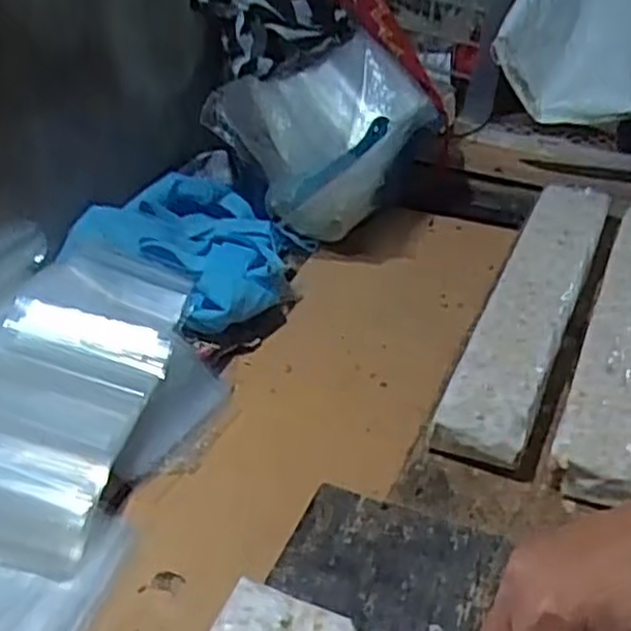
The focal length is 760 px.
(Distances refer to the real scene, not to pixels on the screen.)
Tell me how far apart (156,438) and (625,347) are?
0.352 metres

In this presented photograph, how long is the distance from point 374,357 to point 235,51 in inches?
13.11

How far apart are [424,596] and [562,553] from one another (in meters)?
0.142

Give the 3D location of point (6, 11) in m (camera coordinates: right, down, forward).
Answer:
(-0.224, -0.220, 0.569)

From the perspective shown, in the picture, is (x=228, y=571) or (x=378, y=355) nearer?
(x=228, y=571)

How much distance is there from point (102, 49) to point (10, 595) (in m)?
0.458

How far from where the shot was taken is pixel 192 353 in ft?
2.004

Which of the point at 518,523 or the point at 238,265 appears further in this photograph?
the point at 238,265

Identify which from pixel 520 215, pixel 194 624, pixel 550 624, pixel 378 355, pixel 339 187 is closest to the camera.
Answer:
pixel 550 624

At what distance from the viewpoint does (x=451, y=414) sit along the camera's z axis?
51.0cm

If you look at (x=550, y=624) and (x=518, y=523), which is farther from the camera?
(x=518, y=523)

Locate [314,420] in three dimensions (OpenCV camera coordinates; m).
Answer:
(0.000, 0.083, 0.603)

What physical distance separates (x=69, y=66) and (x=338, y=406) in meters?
0.364

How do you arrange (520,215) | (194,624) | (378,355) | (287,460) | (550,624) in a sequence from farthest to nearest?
(520,215), (378,355), (287,460), (194,624), (550,624)

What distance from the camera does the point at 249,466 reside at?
1.868 ft

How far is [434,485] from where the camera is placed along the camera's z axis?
0.505 metres

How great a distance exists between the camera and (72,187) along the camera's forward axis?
67.7cm

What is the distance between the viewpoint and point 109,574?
479mm

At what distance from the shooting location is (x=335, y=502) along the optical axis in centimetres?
48.1

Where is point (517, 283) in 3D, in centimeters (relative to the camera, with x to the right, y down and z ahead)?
(16.6, -2.6, 62.2)

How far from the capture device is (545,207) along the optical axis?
0.711 metres

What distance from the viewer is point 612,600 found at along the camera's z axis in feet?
0.916

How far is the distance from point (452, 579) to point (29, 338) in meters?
0.342
